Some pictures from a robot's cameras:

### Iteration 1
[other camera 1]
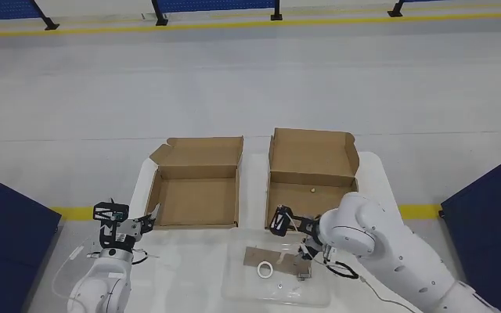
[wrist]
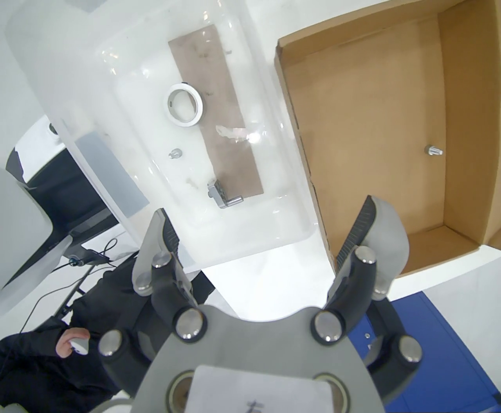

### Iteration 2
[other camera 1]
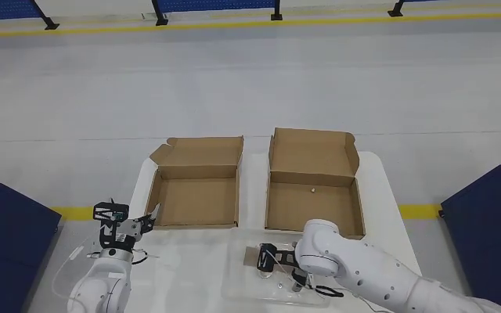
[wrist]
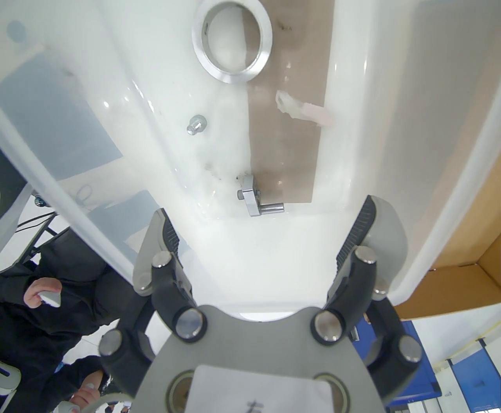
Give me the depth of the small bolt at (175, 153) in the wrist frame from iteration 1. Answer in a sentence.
The camera is 254 mm from the small bolt at (175, 153) in the wrist frame from iteration 1.
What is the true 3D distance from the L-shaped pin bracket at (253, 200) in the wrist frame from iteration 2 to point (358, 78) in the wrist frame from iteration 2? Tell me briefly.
Estimated: 124 mm.
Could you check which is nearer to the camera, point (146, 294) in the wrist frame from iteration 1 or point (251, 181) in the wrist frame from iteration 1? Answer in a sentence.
The nearer one is point (146, 294) in the wrist frame from iteration 1.
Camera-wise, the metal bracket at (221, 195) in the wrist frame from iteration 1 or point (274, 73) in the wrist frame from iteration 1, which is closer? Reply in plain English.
Point (274, 73) in the wrist frame from iteration 1, by the look of it.
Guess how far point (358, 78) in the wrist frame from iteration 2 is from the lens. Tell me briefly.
Estimated at 135 mm.
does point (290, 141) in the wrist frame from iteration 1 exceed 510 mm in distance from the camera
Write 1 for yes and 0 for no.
0
